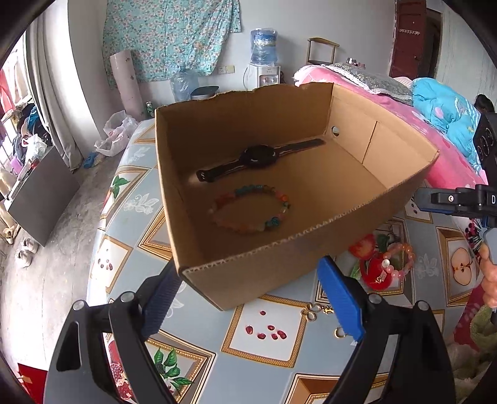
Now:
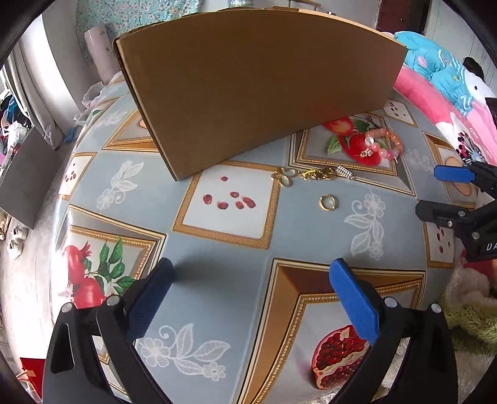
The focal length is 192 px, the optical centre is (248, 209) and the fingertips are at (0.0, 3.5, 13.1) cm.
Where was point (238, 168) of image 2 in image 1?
[274, 303]
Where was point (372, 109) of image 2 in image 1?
[394, 214]
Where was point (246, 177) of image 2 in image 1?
[280, 312]
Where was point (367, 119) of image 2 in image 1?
[388, 230]
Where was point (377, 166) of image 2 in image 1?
[388, 288]
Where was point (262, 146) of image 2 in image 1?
[295, 281]
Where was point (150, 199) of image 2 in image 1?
[197, 321]
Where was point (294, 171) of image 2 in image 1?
[319, 306]
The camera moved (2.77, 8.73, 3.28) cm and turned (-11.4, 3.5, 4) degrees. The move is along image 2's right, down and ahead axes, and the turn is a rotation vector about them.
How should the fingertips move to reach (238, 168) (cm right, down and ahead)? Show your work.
Same point in image 1: (274, 303)
Lens distortion: too large to triangulate
Depth by eye ≈ 15.2 cm
Right of the camera = (x - centre x) × depth / focal length = (238 - 248) × 15.2 / 192 = -0.8 cm
Down from the camera = (y - centre y) × depth / focal length = (168 - 209) × 15.2 / 192 = -3.2 cm
Offset = (right, down, depth) - fingertips = (-0.8, -3.2, 15.2) - (0.0, 3.5, 13.1) = (-0.8, -6.7, 2.1) cm
Between the fingers? no
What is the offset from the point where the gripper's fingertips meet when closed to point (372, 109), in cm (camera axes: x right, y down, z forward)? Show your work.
Same point in image 1: (394, 214)
Lens distortion: too large to triangulate
Depth by eye ≈ 19.8 cm
Right of the camera ≈ 17.3 cm
Down from the camera ≈ -13.8 cm
Offset = (right, down, depth) - fingertips = (17.3, -13.8, 19.8) - (0.0, 3.5, 13.1) = (17.3, -17.3, 6.7) cm
Between the fingers? no
